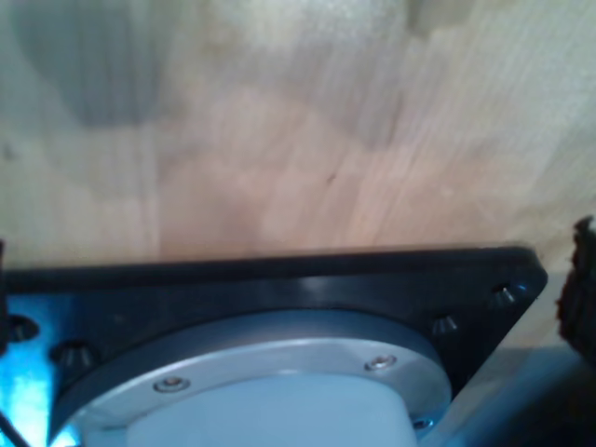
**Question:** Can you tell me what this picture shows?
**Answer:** A blurry close-up of a light wooden surface with a black plate on it, holding a silver ring with screws around a pale rounded part.

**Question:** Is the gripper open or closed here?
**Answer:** It looks open.

**Question:** Which has more distance from the camera: the surface at (435, 212) or the surface at (178, 144)? Reply in plain English.
**Answer:** Of the two, the surface at (178, 144) and the surface at (435, 212), the farther is the surface at (435, 212).

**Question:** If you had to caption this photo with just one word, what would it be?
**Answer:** Robotics

**Question:** Say the depth of the surface at (367, 277). Report lengths in inches. Reply in plain English.
**Answer:** Seen from the camera, the surface at (367, 277) lies at a depth of 5 inches.

**Question:** The surface at (471, 49) is how far from the camera, in inches? Reply in plain English.
**Answer:** The distance between the lens and the surface at (471, 49) is 4 inches.

**Question:** What is the distance between the camera and the black mount plate @ (280, 280), in inches? Reply in plain English.
**Answer:** The picture puts the black mount plate @ (280, 280) at a depth of 5 inches.

